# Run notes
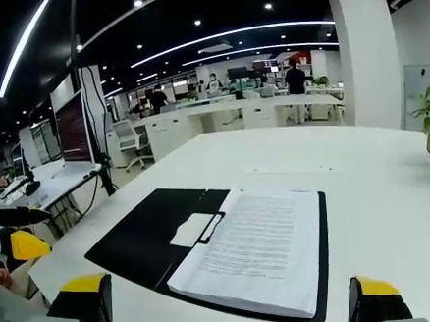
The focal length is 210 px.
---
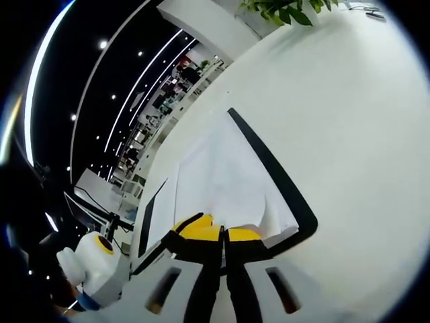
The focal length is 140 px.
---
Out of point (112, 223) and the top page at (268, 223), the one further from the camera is point (112, 223).
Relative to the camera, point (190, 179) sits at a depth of 1 foot.
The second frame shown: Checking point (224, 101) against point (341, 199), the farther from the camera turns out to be point (224, 101).
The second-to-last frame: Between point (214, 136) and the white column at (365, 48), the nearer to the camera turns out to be point (214, 136).
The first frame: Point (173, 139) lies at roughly 9 feet from the camera.
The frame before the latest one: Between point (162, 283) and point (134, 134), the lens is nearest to point (162, 283).
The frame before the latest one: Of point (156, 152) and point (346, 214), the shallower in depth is point (346, 214).
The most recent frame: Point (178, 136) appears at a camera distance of 2 feet.
